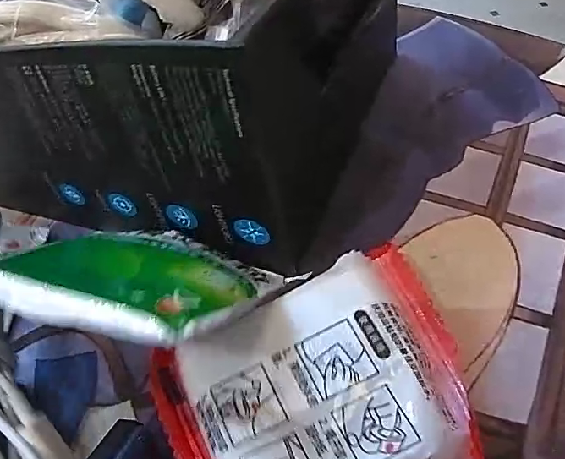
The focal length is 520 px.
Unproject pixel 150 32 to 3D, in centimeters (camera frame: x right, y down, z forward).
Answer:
(-4.8, -6.9, 17.0)

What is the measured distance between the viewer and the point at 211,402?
102 mm

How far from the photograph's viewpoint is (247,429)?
97mm

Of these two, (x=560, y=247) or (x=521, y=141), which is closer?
(x=560, y=247)

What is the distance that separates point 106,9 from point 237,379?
0.439ft

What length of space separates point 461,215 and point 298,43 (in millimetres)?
73

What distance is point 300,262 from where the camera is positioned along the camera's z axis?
144 millimetres

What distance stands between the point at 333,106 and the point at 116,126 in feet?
0.198

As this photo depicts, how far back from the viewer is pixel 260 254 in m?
0.140

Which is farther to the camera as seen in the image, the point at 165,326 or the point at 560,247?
the point at 560,247

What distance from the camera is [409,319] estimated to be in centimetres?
10.7

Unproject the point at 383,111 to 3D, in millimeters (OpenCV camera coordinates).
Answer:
(36, -44, 184)

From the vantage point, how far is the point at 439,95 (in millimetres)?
187

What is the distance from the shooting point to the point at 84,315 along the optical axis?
0.328 feet

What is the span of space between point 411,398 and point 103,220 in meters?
0.112

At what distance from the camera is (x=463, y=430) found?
3.63 inches

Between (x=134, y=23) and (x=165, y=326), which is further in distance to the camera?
(x=134, y=23)
